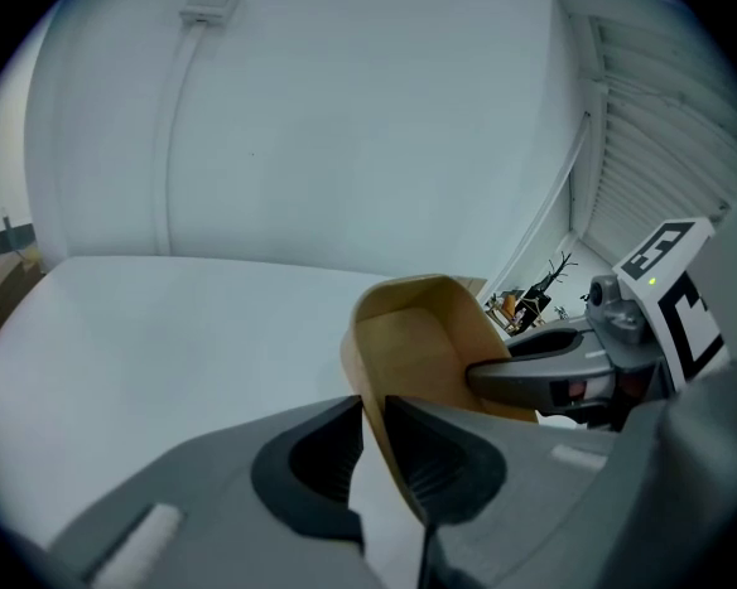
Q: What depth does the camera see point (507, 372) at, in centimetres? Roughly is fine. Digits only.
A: 10
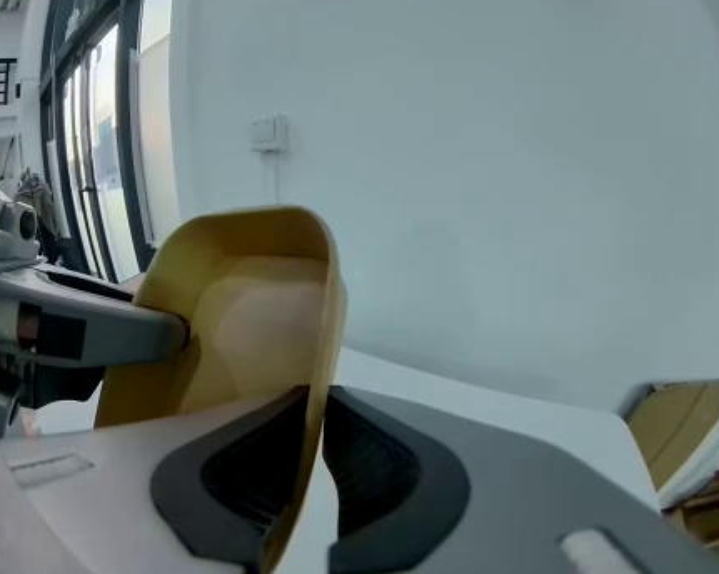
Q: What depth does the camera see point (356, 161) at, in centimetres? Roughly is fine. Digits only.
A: 48
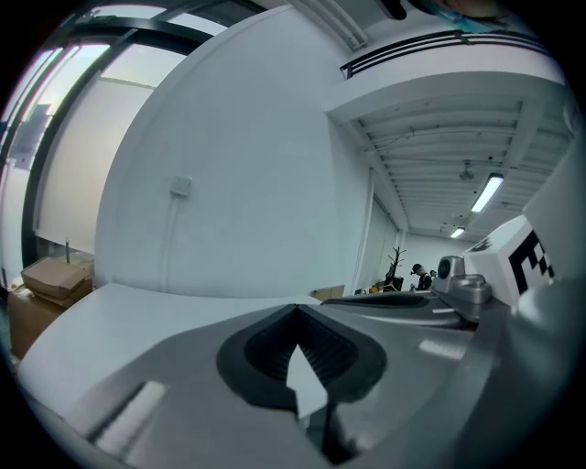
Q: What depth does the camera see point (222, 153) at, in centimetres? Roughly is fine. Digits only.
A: 60
